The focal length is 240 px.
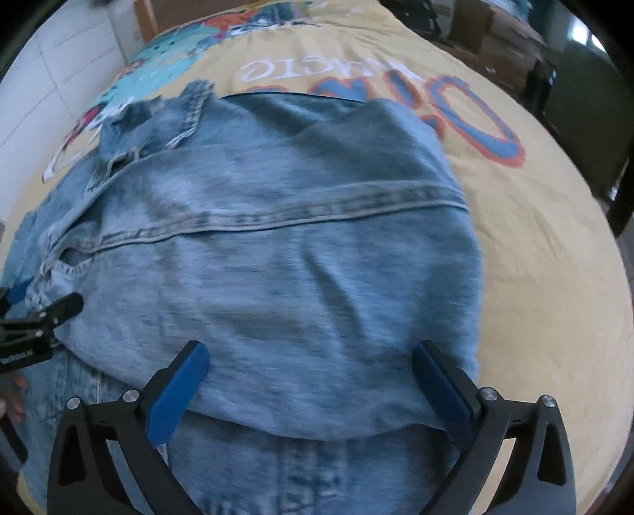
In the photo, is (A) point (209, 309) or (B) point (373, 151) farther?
(B) point (373, 151)

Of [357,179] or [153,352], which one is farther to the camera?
[357,179]

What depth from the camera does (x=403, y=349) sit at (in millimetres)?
103

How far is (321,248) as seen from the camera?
12.5cm

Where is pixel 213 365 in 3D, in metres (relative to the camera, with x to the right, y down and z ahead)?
(-0.048, 0.045, 0.105)

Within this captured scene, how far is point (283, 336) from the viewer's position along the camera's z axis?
0.108 metres

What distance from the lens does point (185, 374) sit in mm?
82

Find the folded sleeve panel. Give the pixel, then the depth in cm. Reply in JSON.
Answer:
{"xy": [285, 277], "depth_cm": 12.0}

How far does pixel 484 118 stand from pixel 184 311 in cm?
36.3

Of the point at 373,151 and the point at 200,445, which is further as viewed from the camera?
the point at 373,151

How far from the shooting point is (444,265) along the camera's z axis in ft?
0.364

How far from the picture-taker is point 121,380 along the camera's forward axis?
10.3cm

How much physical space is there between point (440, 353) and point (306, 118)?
0.188 metres

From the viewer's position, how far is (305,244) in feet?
0.416

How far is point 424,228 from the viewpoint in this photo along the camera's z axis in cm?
11.8

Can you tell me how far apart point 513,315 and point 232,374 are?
164mm

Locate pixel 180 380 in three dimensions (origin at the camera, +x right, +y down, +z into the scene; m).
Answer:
(-0.051, 0.042, 0.077)

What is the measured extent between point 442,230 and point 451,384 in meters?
0.079

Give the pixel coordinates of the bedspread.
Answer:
(535, 258)
